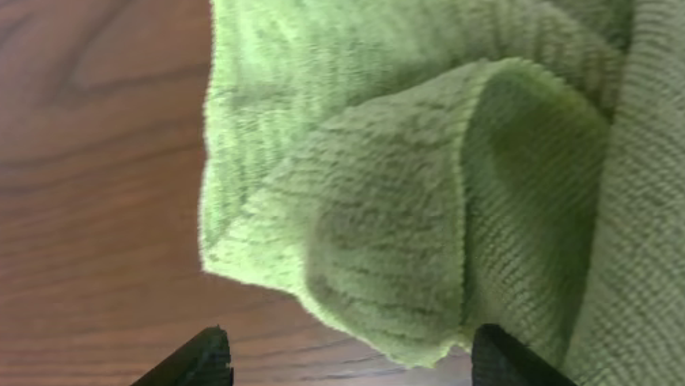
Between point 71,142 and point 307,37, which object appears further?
point 71,142

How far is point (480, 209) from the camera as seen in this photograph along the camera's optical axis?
0.100 metres

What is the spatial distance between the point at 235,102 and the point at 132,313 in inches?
3.94

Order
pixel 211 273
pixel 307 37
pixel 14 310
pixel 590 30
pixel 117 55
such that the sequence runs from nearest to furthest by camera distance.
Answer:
pixel 590 30, pixel 307 37, pixel 211 273, pixel 117 55, pixel 14 310

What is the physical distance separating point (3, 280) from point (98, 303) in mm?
67

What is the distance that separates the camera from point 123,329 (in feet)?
0.604

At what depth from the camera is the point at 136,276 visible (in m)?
0.182

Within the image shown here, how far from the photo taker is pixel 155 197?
0.586ft

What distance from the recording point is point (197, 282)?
0.556 ft

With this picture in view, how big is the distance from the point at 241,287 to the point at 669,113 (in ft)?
0.449

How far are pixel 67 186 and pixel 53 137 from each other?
0.025 meters

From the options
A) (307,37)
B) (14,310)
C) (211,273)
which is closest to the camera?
(307,37)

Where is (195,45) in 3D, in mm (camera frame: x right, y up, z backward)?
(-57, 58, -173)

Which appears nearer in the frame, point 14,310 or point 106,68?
point 106,68

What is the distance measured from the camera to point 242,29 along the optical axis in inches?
6.19

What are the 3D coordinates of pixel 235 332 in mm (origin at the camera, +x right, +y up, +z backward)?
(-39, -52, -162)

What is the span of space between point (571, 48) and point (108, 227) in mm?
184

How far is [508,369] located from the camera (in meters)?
0.074

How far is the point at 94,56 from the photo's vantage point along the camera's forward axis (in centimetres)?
19.4

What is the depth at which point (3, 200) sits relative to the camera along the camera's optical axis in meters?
0.217

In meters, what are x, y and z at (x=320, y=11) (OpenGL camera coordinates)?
(-0.007, 0.058, -0.141)

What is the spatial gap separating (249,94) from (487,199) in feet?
0.293

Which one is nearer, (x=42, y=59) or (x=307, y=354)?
(x=307, y=354)
